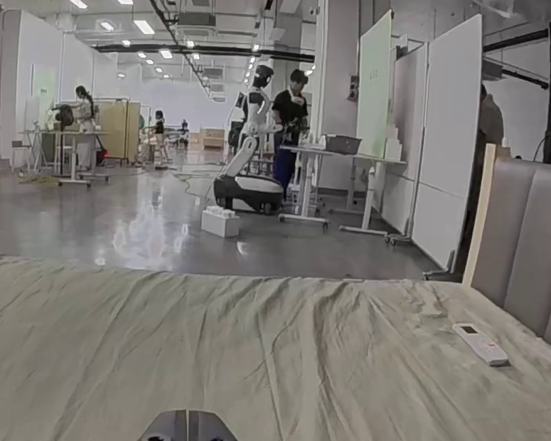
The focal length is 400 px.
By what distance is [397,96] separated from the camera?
4.005 metres

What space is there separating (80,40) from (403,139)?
6148mm

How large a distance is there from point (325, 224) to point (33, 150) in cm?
490.7

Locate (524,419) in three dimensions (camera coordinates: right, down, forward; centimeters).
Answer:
(38.1, 27.5, 48.3)

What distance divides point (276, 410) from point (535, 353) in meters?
0.543

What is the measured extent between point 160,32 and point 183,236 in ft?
18.253

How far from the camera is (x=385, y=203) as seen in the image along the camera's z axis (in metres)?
4.241

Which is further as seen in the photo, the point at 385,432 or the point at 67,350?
the point at 67,350

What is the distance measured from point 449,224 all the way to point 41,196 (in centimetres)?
425.4

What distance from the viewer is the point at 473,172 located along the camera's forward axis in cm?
248.0

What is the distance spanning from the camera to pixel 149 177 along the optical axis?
6.017 metres

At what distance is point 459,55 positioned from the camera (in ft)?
8.594

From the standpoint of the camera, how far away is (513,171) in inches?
35.65

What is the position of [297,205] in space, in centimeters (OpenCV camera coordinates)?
(24.7, -16.9, 446.7)

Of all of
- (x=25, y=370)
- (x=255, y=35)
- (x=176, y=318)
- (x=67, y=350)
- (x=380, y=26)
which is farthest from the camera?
(x=255, y=35)

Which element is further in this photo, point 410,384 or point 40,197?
point 40,197

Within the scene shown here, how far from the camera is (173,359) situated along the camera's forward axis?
1.840ft

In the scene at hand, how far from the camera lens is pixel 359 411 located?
1.618 feet

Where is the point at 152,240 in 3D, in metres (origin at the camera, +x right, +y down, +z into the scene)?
(-0.929, 0.146, 2.960)

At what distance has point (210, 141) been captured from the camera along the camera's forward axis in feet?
22.462

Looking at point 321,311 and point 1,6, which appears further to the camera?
point 1,6

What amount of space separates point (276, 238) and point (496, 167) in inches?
96.71

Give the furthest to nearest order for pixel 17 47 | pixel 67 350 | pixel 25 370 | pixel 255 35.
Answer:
pixel 255 35, pixel 17 47, pixel 67 350, pixel 25 370
